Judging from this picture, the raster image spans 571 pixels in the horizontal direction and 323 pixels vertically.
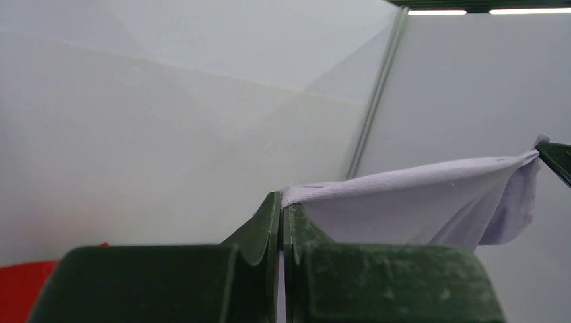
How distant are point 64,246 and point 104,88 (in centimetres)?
43.7

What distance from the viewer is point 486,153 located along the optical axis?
2.836 ft

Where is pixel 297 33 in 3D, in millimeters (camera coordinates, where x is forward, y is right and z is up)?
(894, 39, 397)

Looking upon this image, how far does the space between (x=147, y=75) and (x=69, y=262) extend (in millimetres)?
792

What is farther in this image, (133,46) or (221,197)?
(221,197)

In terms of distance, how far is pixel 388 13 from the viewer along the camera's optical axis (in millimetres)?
1053

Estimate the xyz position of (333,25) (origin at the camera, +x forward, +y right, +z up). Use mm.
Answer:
(951, 158, 450)

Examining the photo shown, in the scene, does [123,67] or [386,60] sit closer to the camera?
[123,67]

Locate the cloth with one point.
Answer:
[417,202]

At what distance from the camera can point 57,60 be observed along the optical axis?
62.0 centimetres

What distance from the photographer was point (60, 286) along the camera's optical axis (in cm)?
3.1

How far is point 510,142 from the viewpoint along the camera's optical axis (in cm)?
81.6

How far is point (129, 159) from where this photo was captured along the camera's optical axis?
2.532 ft

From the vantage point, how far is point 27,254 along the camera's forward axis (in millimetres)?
726

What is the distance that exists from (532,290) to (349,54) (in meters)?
0.88

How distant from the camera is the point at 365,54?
3.508 feet

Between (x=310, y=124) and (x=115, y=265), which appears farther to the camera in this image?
(x=310, y=124)

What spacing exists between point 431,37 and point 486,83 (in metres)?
0.26
